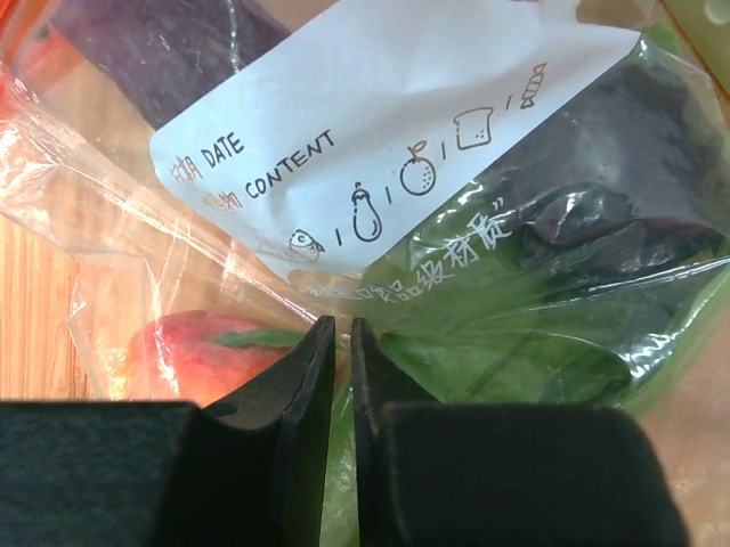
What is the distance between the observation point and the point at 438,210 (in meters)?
0.123

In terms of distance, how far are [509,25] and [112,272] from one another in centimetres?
18.4

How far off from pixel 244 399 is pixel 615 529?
64mm

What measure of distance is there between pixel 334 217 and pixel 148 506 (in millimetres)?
95

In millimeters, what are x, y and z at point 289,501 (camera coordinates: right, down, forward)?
(-11, 34, 64)

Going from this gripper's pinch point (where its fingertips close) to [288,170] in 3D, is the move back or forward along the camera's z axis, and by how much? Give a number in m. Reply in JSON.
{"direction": "back", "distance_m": 0.037}

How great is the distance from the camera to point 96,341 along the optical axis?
0.667ft

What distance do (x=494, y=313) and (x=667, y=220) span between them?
59 mm

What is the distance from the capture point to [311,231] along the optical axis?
121mm

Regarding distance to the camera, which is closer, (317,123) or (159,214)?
(317,123)

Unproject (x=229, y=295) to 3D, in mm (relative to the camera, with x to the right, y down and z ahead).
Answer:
(-57, 11, 191)

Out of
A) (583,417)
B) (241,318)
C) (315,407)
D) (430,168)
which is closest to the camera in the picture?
(583,417)

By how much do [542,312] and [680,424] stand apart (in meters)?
0.088

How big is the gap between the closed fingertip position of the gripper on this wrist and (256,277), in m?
0.057

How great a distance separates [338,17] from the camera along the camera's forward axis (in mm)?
102

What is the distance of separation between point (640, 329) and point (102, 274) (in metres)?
0.215

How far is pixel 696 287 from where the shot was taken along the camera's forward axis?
14.0 cm

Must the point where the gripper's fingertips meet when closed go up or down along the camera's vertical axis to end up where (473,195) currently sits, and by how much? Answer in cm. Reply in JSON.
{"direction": "up", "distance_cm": 4.1}

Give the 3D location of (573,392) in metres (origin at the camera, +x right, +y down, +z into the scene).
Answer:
(0.071, 0.041, 0.147)

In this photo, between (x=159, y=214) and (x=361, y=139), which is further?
(x=159, y=214)

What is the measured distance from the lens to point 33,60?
180 mm

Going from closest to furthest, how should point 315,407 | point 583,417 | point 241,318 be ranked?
point 583,417, point 315,407, point 241,318

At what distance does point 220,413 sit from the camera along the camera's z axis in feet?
0.232

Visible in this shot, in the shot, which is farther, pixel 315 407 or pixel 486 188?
pixel 486 188

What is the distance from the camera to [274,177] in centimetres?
11.3

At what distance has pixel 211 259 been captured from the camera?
19.0cm

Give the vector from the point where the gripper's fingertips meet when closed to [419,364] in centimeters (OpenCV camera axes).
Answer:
(2.6, 1.3, 0.3)
